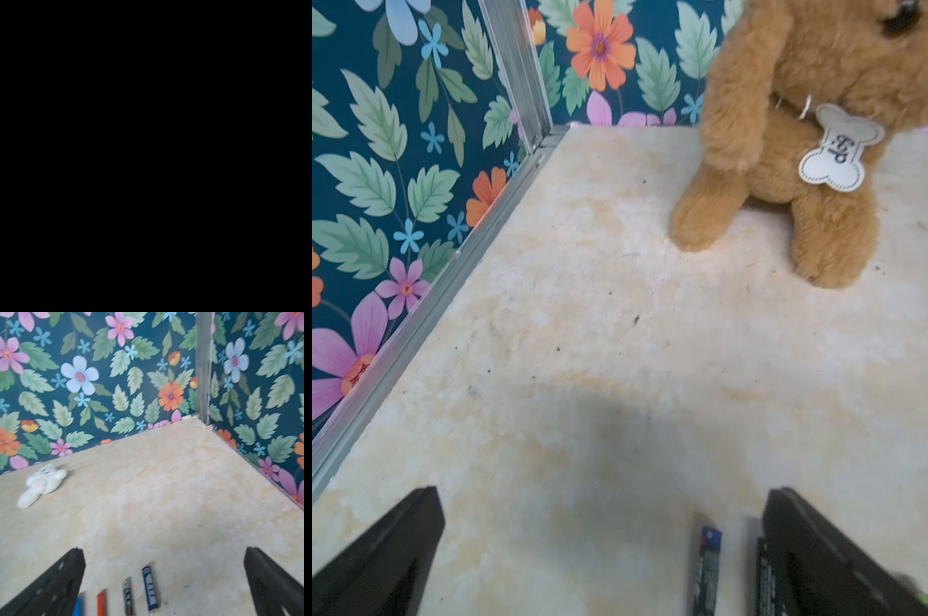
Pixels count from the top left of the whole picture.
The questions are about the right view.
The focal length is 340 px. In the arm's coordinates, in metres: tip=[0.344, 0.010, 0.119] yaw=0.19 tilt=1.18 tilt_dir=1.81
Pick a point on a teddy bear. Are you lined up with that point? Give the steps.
Teddy bear: pixel (770, 63)
Where the gripper would land if lowered vertically: (637, 557)
Error right in the picture ≈ 0.092 m
Error up in the picture ≈ 0.191 m
Picture right, in the arm's axes = (cos(yaw), sin(yaw)) = (cos(0.19), sin(0.19)) = (0.982, 0.189)
Picture up, in the arm's axes = (-sin(yaw), cos(yaw)) = (-0.189, 0.982)
Move = error right * picture right + error up * picture up = 0.092 * (0.982, 0.189) + 0.191 * (-0.189, 0.982) = (0.054, 0.205) m
Goal = tip + move = (0.344, 0.010) + (0.054, 0.205) = (0.398, 0.215) m
Distance to move = sqrt(0.054^2 + 0.205^2) = 0.212 m
Lined up (within 0.02 m)? 0.212 >= 0.02, so no
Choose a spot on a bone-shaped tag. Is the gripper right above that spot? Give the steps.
Bone-shaped tag: pixel (838, 147)
Where the gripper would land if lowered vertically: (637, 557)
Error right in the picture ≈ 0.140 m
Error up in the picture ≈ 0.183 m
Picture right, in the arm's axes = (cos(yaw), sin(yaw)) = (cos(0.19), sin(0.19)) = (0.982, 0.189)
Picture up, in the arm's axes = (-sin(yaw), cos(yaw)) = (-0.189, 0.982)
Move = error right * picture right + error up * picture up = 0.140 * (0.982, 0.189) + 0.183 * (-0.189, 0.982) = (0.103, 0.206) m
Goal = tip + move = (0.344, 0.010) + (0.103, 0.206) = (0.447, 0.216) m
Distance to move = sqrt(0.103^2 + 0.206^2) = 0.230 m
Lined up (within 0.02 m)? 0.230 >= 0.02, so no
